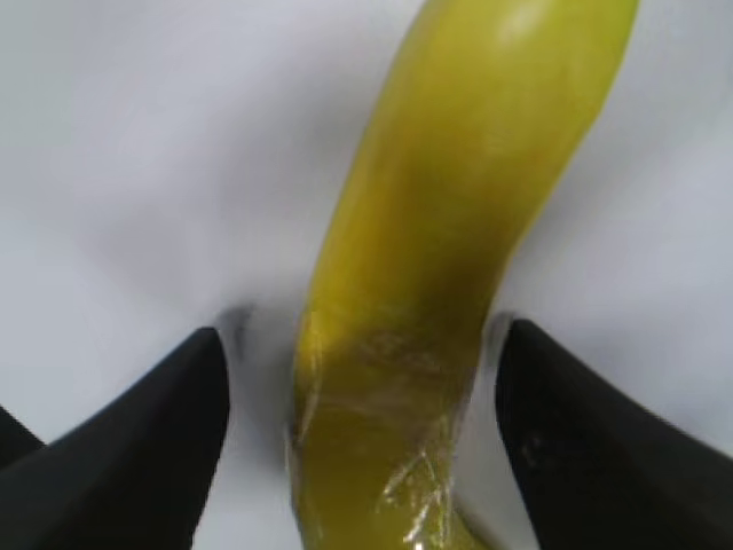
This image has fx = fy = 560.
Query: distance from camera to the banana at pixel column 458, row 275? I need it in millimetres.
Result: 118 millimetres.
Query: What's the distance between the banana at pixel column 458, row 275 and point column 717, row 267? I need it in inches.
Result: 2.1 inches.
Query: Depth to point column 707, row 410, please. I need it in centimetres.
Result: 12.8 centimetres.
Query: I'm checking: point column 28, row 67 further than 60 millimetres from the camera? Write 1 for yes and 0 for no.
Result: 1
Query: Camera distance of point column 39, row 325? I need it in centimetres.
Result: 15.1 centimetres.
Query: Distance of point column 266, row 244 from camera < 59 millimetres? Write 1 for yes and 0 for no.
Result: 0
